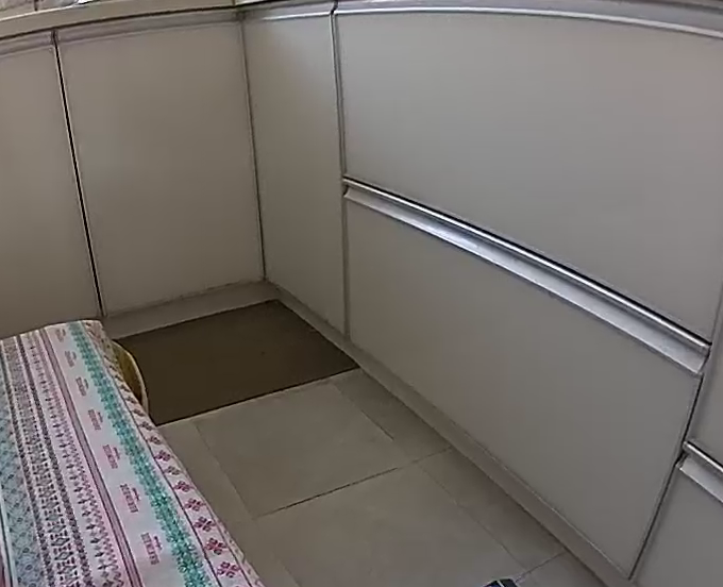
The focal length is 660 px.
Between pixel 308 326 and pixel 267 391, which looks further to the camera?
pixel 308 326

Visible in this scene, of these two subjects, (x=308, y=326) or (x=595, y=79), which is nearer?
(x=595, y=79)

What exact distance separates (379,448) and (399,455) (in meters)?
0.040

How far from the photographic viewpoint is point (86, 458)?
0.563 meters

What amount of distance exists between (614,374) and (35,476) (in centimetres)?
62.5

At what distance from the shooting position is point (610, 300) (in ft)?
2.306

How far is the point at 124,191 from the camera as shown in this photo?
1.322m

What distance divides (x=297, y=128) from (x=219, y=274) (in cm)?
43.7

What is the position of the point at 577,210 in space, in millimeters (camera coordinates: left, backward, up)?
(-248, -717, 100)

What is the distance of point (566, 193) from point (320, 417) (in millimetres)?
650

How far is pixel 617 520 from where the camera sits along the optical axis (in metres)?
0.735

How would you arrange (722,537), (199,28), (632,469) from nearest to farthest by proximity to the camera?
(722,537), (632,469), (199,28)

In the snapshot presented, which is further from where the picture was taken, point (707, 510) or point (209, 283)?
point (209, 283)

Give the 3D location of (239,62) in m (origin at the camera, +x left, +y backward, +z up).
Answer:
(0.241, -1.363, 0.513)

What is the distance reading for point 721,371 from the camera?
58.0cm

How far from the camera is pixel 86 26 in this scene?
1.163m

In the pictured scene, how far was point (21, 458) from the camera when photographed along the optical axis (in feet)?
1.831

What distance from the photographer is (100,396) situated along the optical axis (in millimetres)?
663

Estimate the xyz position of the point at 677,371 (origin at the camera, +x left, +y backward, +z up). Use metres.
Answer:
(-0.336, -0.631, -0.065)

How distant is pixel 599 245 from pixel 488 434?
36.8cm

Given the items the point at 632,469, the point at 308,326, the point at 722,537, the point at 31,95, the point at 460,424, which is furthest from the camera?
the point at 308,326

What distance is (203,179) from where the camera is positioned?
1.408m

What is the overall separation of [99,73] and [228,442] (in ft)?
2.562
